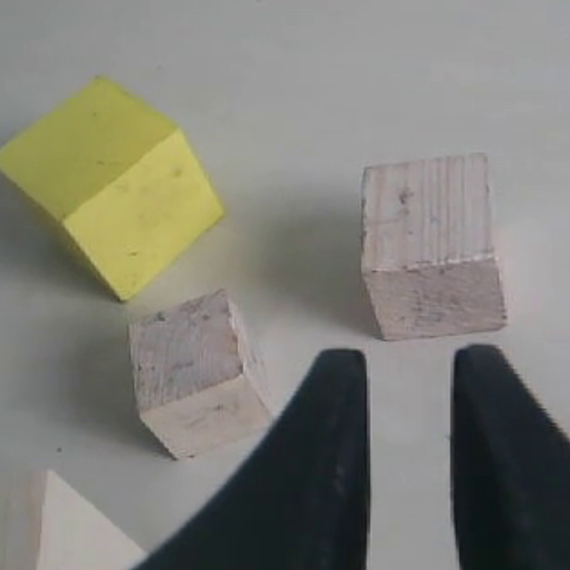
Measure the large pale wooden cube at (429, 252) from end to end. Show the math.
Real size ≈ 6.8 cm
Edges: (418, 162), (439, 335)
Size in the image = √((439 − 418)² + (335 − 162)²) = 174 px
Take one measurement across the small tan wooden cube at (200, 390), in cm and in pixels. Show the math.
Real size ≈ 5.4 cm
Edges: (169, 310), (221, 444)
Size in the image = √((221 − 169)² + (444 − 310)²) = 144 px
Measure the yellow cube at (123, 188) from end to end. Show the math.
Real size ≈ 8.1 cm
Edges: (55, 111), (179, 251)
Size in the image = √((179 − 55)² + (251 − 111)²) = 187 px
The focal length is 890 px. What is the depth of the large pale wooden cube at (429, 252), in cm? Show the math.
Depth = focal length × real size ÷ size in the image = 890 × 6.8 ÷ 174 = 34.8 cm
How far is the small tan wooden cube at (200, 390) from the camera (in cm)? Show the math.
Depth = focal length × real size ÷ size in the image = 890 × 5.4 ÷ 144 = 33.4 cm
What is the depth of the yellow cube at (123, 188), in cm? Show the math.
Depth = focal length × real size ÷ size in the image = 890 × 8.1 ÷ 187 = 38.6 cm
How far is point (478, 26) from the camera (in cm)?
47.1
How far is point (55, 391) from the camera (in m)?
0.376
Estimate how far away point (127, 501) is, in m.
0.337
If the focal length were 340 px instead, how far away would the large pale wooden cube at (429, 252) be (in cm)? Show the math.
Depth = focal length × real size ÷ size in the image = 340 × 6.8 ÷ 174 = 13.3 cm
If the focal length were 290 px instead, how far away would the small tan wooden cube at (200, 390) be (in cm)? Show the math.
Depth = focal length × real size ÷ size in the image = 290 × 5.4 ÷ 144 = 10.9 cm
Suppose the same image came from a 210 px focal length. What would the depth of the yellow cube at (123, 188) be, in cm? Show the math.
Depth = focal length × real size ÷ size in the image = 210 × 8.1 ÷ 187 = 9.1 cm
